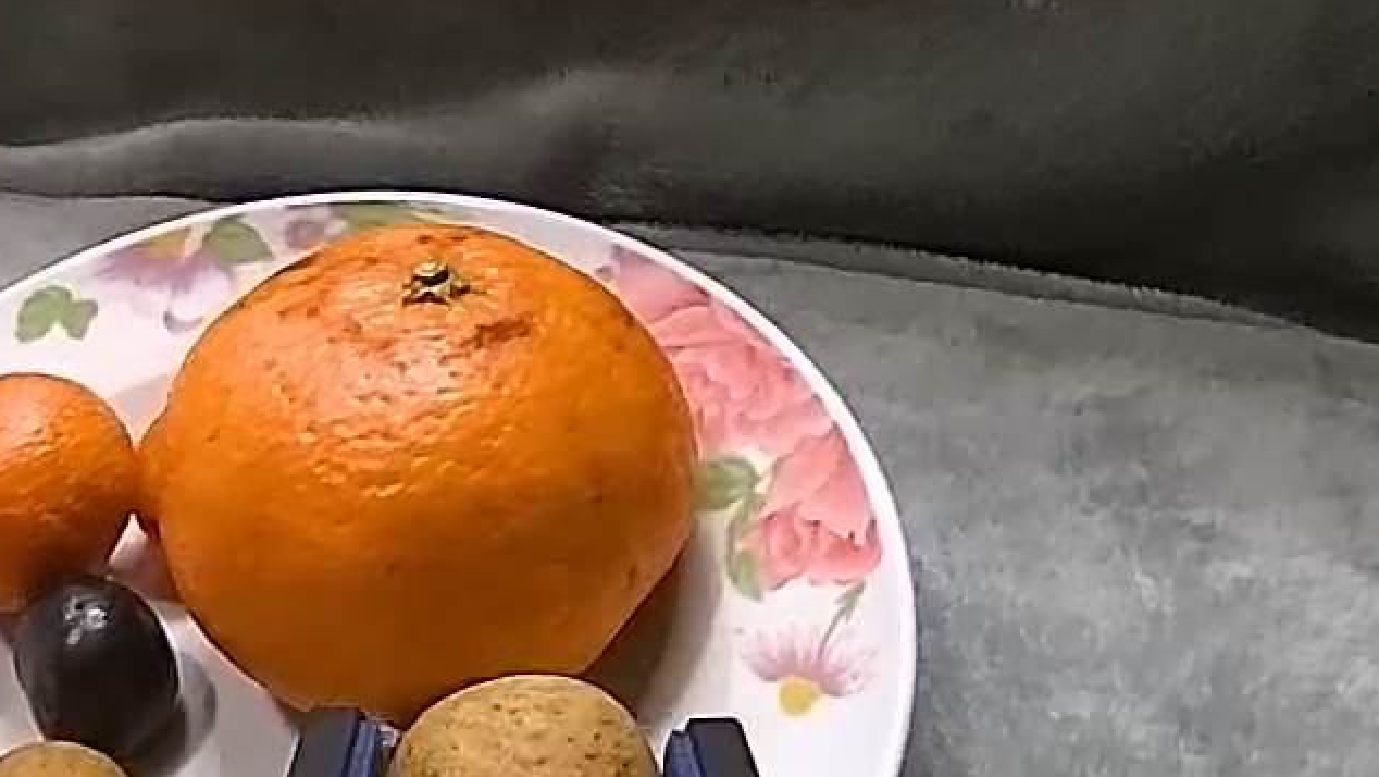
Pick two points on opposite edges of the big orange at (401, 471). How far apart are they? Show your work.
Physical size ≈ 7.2 cm
Opposite edges: (160, 538), (682, 394)
Size in pixels = √((682 - 160)² + (538 - 394)²) = 541 px
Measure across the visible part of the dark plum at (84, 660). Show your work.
Physical size ≈ 2.6 cm
Opposite edges: (14, 636), (179, 693)
Size in pixels = √((179 - 14)² + (693 - 636)²) = 175 px
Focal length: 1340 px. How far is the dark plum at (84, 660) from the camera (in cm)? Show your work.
Distance = focal length · physical size / size in pixels = 1340 · 2.6 / 175 = 19.9 cm
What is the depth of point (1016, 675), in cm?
18.8
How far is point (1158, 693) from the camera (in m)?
0.181
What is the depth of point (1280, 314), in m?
0.240
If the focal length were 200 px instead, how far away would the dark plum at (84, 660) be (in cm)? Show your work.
Distance = focal length · physical size / size in pixels = 200 · 2.6 / 175 = 3.0 cm
